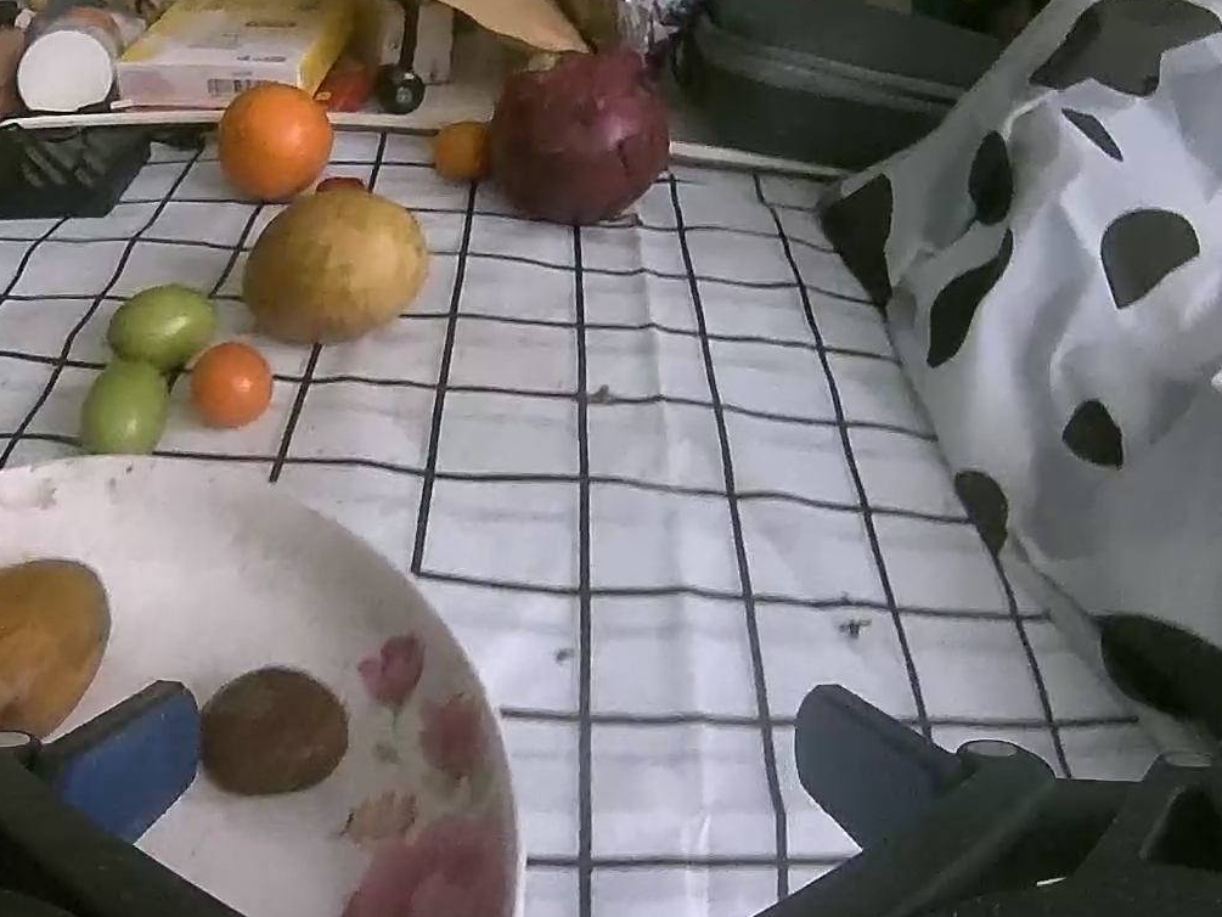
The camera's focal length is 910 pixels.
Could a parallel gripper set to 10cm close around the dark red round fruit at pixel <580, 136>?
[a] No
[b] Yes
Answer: [b] Yes
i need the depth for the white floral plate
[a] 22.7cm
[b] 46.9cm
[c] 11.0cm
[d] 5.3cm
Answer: [a] 22.7cm
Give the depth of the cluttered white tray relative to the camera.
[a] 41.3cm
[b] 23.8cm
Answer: [a] 41.3cm
